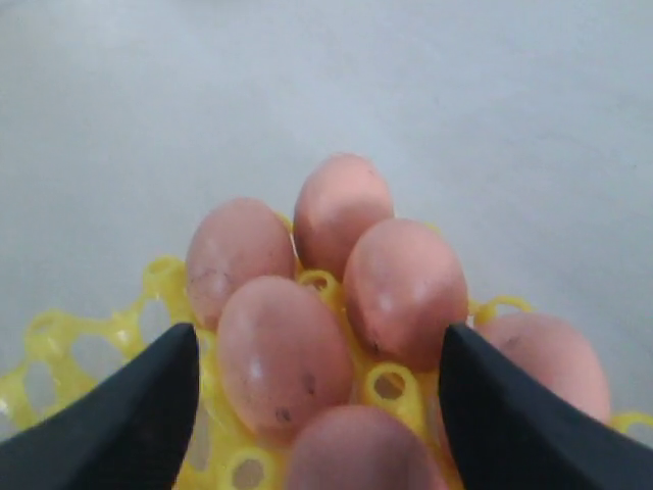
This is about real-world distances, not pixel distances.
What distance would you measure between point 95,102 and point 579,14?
0.428 metres

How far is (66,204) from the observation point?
332 mm

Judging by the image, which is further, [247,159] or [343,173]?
[247,159]

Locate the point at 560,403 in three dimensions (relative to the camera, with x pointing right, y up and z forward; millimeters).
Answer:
(39, -30, 84)

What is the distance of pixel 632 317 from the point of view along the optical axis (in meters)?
0.218

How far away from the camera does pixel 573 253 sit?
0.813ft

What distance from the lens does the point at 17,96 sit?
18.10 inches

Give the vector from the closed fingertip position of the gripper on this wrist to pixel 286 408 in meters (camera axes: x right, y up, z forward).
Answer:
(-0.010, -0.019, 0.020)

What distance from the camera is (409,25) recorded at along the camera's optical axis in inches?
18.75

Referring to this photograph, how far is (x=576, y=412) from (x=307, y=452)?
62mm

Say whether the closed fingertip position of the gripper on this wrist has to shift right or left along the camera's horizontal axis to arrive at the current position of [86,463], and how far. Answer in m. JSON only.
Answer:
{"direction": "left", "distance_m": 0.030}

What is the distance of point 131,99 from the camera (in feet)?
1.409

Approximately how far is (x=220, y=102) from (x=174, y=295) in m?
0.244

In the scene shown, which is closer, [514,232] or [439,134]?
[514,232]

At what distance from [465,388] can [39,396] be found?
17.2 centimetres

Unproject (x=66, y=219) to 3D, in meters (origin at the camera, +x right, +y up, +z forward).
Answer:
(-0.163, 0.002, 0.320)

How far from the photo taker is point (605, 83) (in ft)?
1.180

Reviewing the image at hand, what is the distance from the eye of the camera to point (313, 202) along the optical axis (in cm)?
19.5

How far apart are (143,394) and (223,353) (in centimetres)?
6.9

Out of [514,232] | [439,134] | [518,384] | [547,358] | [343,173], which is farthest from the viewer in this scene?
[439,134]

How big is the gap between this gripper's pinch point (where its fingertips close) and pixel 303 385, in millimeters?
26

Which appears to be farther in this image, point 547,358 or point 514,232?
point 514,232

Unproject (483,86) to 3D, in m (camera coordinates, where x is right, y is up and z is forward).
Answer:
(0.118, 0.102, 0.377)

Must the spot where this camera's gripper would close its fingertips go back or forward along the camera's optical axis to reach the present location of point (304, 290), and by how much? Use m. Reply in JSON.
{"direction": "forward", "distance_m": 0.038}

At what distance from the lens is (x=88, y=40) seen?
0.543m

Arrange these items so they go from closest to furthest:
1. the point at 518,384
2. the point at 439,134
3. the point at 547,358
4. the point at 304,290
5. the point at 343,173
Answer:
1. the point at 518,384
2. the point at 547,358
3. the point at 304,290
4. the point at 343,173
5. the point at 439,134

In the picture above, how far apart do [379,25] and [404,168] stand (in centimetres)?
23.1
